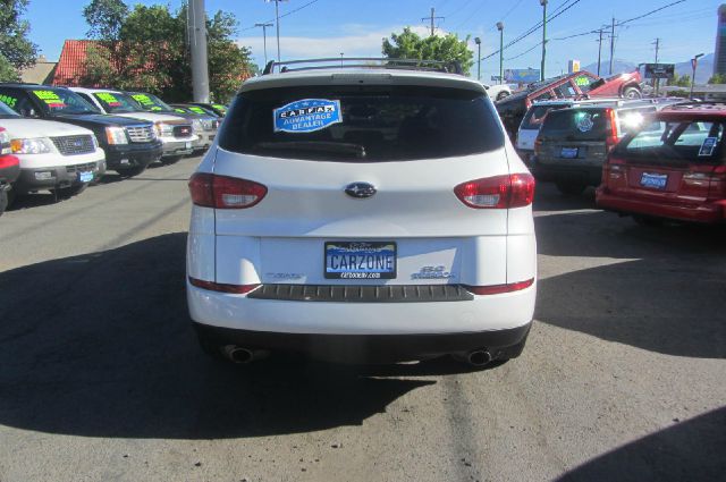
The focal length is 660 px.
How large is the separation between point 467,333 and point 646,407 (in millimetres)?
1249

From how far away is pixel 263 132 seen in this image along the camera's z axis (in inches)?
134

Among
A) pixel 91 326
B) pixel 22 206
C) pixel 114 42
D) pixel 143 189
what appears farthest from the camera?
pixel 114 42

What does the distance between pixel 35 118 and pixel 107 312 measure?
24.1 feet

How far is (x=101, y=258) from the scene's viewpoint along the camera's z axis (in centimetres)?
704

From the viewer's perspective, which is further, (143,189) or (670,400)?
(143,189)

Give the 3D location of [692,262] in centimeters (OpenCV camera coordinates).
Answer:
(344, 22, 689)

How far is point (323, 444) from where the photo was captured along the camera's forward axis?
3344 mm

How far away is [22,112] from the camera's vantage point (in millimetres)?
12359

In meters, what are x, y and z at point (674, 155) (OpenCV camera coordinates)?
(3.52, -0.96, 7.46)

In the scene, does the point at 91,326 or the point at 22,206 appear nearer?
the point at 91,326

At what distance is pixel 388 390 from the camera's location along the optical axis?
3938 millimetres

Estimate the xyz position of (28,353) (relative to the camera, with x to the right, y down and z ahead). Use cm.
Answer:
(-225, 76, 445)

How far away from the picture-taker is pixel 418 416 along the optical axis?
3623 mm

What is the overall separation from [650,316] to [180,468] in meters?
3.79

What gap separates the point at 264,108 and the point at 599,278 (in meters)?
4.12

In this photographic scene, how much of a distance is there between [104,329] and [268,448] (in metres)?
2.21

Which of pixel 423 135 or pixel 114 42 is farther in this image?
pixel 114 42

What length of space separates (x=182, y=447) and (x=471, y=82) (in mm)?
2423

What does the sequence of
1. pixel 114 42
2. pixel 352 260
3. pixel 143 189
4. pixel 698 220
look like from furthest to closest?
pixel 114 42
pixel 143 189
pixel 698 220
pixel 352 260

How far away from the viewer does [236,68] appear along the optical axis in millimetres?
36438

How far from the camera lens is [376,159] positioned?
10.7 ft

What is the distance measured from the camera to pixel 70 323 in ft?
16.5
